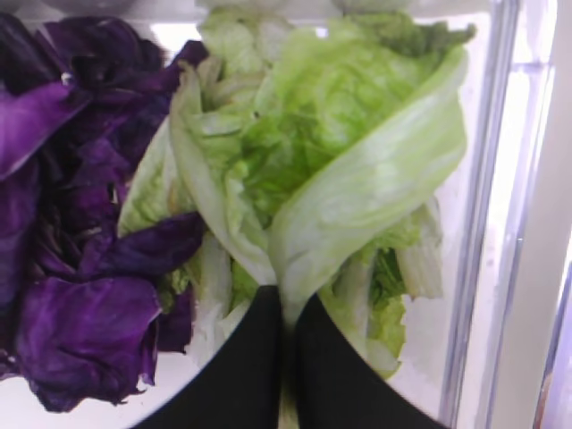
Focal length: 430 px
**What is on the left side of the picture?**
Pieces of purple cabbage

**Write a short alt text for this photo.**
A dark gripper reaches into a clear container of torn leafy vegetables in green and purple.

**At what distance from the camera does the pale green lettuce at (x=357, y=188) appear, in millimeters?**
99

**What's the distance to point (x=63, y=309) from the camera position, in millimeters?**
137

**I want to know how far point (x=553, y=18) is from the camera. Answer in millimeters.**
124

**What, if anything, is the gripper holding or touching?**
The dark gripper appears to be holding a long, pale green leaf between its fingers.

